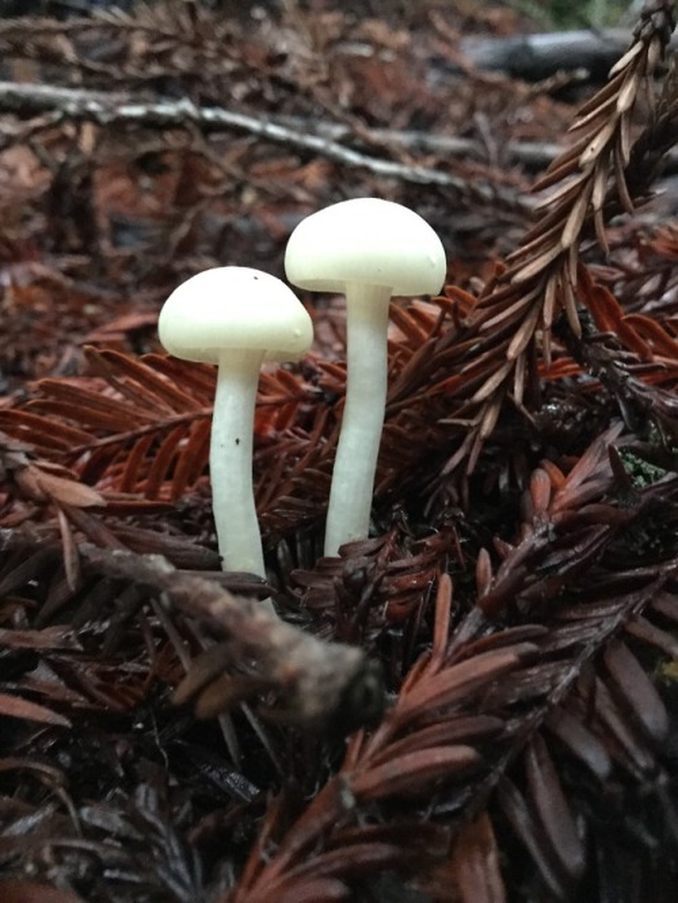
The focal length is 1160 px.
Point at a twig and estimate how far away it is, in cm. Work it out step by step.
Pixel: (258, 643)
Edge pixels: (82, 545), (372, 716)
Size in pixels = √((372 - 82)² + (716 - 545)²) = 337 px
True size ≈ 3.8 cm
Distance = focal length · true size / size in pixels = 1160 · 3.8 / 337 = 13.1 cm
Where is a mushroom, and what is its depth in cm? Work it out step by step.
Pixel: (369, 285)
Edge pixels: (336, 553), (369, 198)
Size in pixels = √((369 - 336)² + (553 - 198)²) = 357 px
True size ≈ 5.6 cm
Distance = focal length · true size / size in pixels = 1160 · 5.6 / 357 = 18.2 cm
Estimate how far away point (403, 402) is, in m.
0.207
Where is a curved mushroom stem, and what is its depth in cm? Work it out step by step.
Pixel: (360, 416)
Edge pixels: (332, 555), (373, 286)
Size in pixels = √((373 - 332)² + (555 - 286)²) = 272 px
True size ≈ 4.5 cm
Distance = focal length · true size / size in pixels = 1160 · 4.5 / 272 = 19.2 cm
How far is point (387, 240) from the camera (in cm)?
17.9
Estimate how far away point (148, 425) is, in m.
0.216
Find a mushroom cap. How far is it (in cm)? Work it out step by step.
Pixel: (366, 248)
Edge pixels: (288, 246), (444, 252)
Size in pixels = √((444 - 288)² + (252 - 246)²) = 156 px
True size ≈ 2.4 cm
Distance = focal length · true size / size in pixels = 1160 · 2.4 / 156 = 17.8 cm
